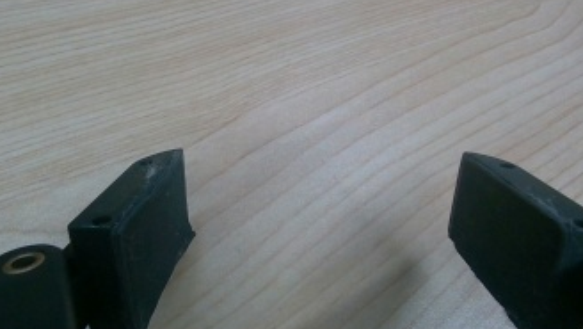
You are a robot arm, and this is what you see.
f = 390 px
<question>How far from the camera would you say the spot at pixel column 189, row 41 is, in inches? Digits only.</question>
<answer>5.7</answer>
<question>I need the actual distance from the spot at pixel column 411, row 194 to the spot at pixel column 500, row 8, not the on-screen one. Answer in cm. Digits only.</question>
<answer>12.0</answer>
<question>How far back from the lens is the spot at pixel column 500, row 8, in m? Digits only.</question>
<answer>0.184</answer>
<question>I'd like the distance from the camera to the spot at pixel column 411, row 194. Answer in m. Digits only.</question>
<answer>0.124</answer>
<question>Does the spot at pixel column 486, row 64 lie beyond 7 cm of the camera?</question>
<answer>yes</answer>
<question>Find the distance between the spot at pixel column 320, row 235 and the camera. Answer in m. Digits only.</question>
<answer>0.113</answer>
